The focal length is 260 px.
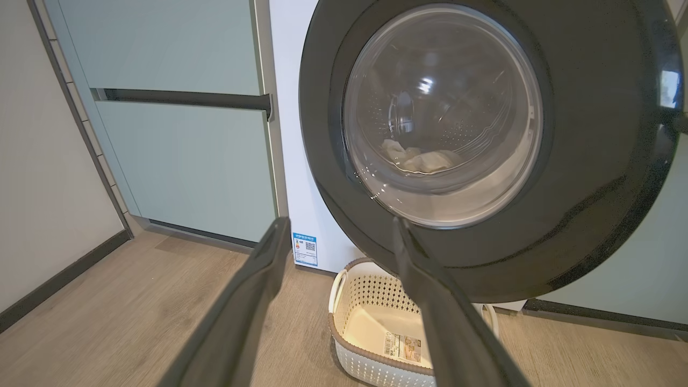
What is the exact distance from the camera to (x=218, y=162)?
0.66 metres

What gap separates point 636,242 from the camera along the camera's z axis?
1.506 ft

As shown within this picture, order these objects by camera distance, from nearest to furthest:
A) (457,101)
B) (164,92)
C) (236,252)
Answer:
(457,101) → (164,92) → (236,252)

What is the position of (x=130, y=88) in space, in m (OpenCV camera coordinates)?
(-0.531, -0.249, 0.639)

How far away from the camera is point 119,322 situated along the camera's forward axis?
2.172 feet

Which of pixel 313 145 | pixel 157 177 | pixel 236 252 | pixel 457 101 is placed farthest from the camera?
pixel 236 252

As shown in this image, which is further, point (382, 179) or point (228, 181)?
point (228, 181)

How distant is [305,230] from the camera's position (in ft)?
2.25

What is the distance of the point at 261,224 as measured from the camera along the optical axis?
0.73 meters

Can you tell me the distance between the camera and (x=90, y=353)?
1.929ft

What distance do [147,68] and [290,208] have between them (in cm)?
46.2

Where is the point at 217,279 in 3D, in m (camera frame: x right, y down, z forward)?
(-0.375, 0.274, 0.781)

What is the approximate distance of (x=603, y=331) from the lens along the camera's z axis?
0.60 meters

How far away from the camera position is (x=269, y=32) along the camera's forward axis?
46.9 cm

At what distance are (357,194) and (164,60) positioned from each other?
0.51m

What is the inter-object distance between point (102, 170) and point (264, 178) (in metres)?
0.63

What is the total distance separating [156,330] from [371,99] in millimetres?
753

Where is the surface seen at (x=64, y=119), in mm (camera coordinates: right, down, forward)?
(-802, -197, 715)

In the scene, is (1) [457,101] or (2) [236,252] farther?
(2) [236,252]

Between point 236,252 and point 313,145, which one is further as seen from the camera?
point 236,252

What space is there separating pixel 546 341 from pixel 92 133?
1.36 m

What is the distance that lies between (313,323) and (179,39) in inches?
27.38

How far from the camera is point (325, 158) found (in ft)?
1.75
